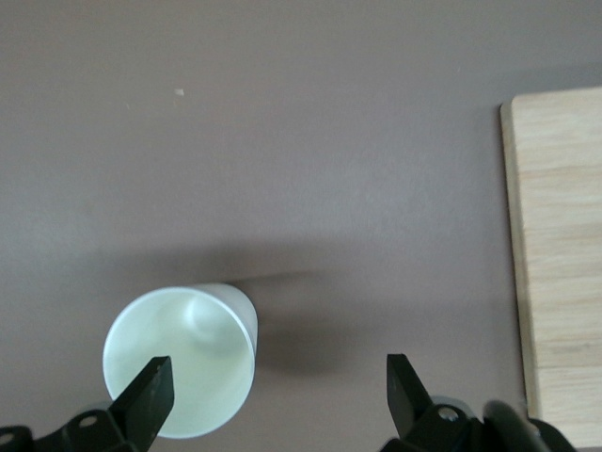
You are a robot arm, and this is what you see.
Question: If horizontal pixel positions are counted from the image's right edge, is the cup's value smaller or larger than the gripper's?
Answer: larger

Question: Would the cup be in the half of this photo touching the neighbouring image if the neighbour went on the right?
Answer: no

